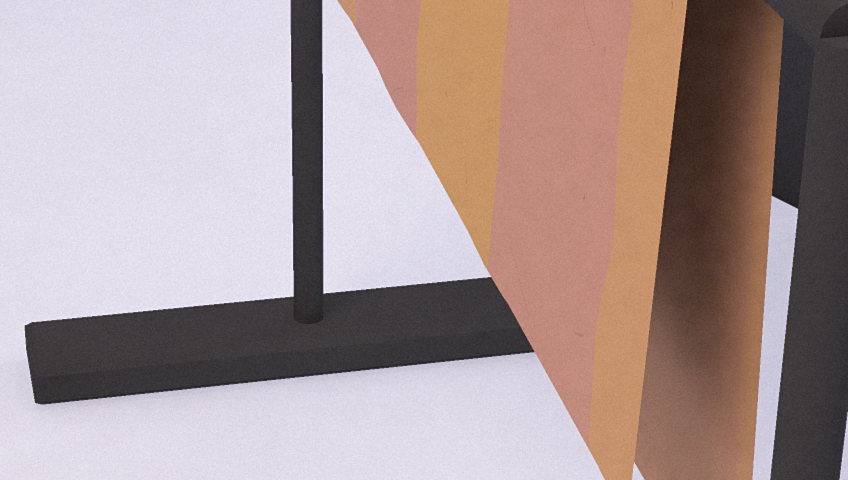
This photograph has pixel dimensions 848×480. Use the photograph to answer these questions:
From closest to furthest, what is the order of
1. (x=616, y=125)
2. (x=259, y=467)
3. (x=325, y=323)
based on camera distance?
(x=616, y=125) → (x=259, y=467) → (x=325, y=323)

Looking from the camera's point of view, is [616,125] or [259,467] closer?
[616,125]

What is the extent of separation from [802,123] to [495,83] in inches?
14.42

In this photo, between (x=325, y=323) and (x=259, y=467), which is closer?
(x=259, y=467)

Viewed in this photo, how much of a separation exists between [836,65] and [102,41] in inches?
24.94

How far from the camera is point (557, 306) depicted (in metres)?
0.354

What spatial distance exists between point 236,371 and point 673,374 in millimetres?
289

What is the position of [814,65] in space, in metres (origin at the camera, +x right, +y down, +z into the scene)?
(0.045, -0.020, 0.258)

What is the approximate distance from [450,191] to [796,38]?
1.083 ft

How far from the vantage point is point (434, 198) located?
29.34 inches

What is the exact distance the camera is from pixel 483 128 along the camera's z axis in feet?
1.284

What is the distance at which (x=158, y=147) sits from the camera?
2.550 feet

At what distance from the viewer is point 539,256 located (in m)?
0.362

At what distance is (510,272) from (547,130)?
0.035 meters

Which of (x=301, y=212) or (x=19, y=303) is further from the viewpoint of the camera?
(x=19, y=303)

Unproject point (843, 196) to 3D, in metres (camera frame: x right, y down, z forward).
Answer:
(0.049, -0.005, 0.261)

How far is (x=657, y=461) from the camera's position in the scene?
374 mm

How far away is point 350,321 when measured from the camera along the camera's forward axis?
64.6cm

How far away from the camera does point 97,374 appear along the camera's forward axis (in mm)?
623

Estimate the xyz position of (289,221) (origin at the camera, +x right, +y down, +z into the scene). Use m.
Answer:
(-0.044, -0.006, 0.728)

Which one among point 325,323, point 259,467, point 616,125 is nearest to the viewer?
point 616,125

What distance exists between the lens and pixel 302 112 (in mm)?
614

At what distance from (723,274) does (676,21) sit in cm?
5.0
